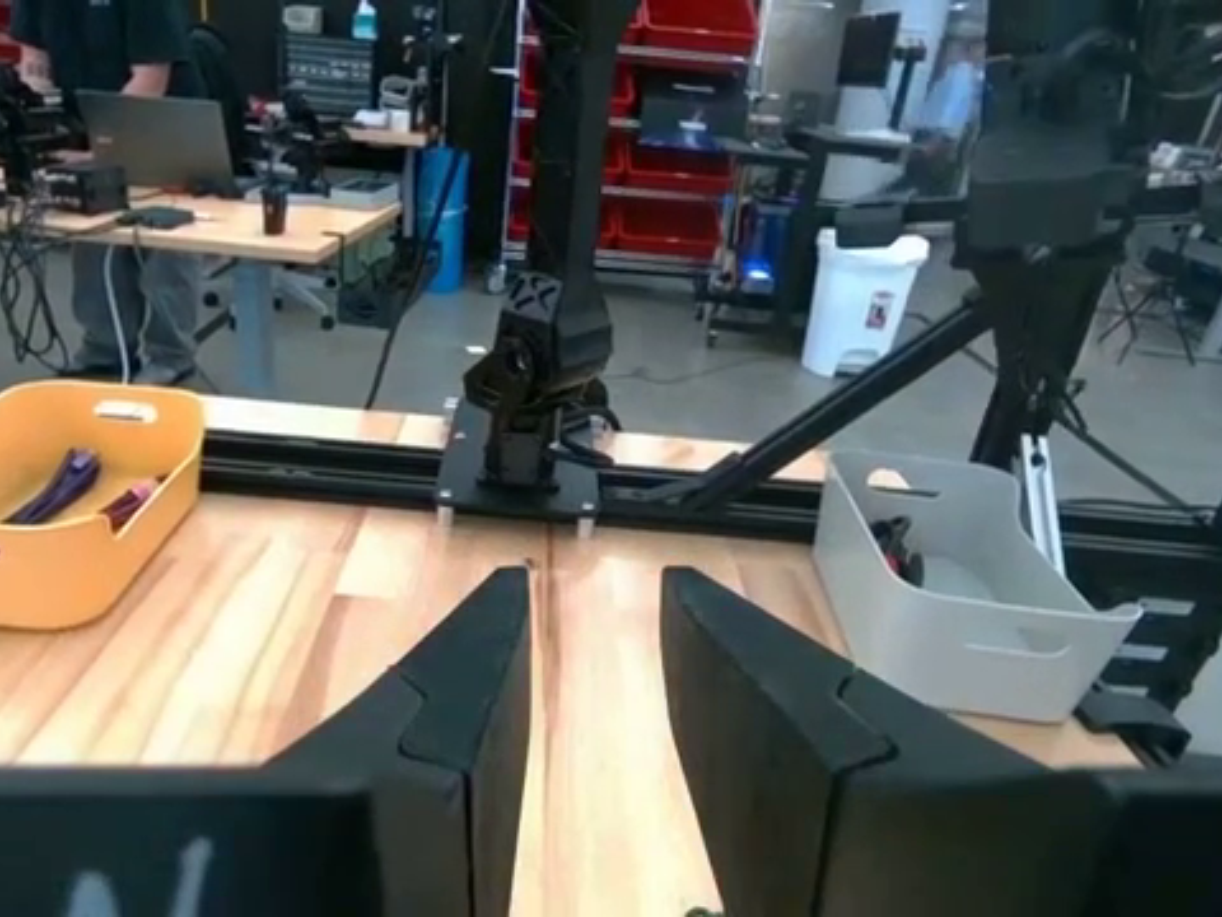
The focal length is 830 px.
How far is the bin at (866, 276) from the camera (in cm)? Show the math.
True size ≈ 38.0 cm
Opposite edges: (812, 298), (906, 310)
Size in pixels = √((906 − 812)² + (310 − 298)²) = 95 px
Depth = focal length × true size / size in pixels = 830 × 38.0 / 95 = 332.0 cm
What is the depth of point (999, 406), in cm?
60.5
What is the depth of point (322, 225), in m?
1.894
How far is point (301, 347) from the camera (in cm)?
320.4
